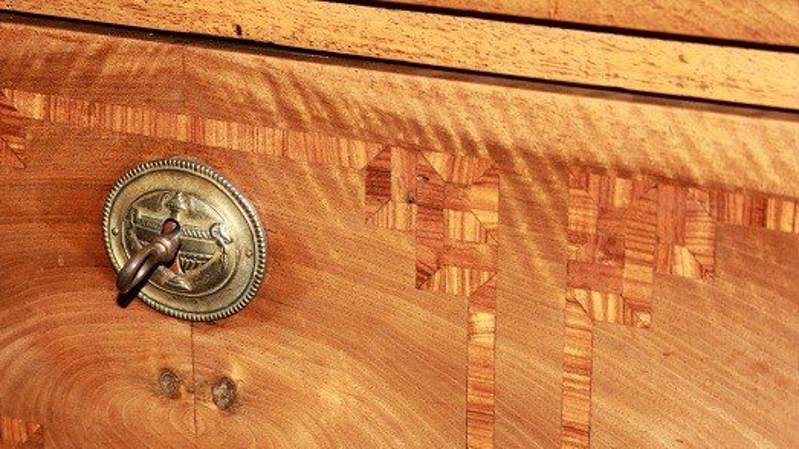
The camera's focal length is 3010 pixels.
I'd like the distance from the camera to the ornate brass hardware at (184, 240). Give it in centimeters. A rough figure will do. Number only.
93
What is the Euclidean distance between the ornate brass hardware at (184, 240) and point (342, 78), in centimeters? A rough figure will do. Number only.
8
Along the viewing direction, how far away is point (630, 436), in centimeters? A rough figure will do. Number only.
90
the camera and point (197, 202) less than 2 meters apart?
yep
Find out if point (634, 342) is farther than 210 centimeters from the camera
nope
